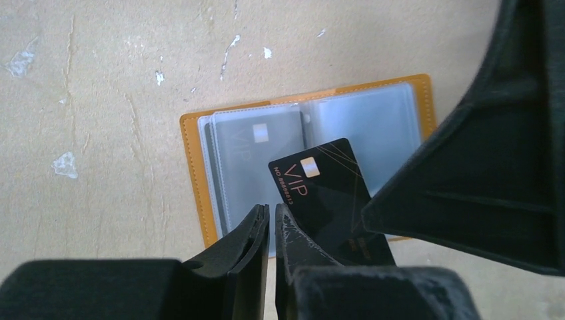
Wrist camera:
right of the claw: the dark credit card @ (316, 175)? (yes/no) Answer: yes
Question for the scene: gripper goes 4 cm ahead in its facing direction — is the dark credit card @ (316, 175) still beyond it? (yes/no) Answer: no
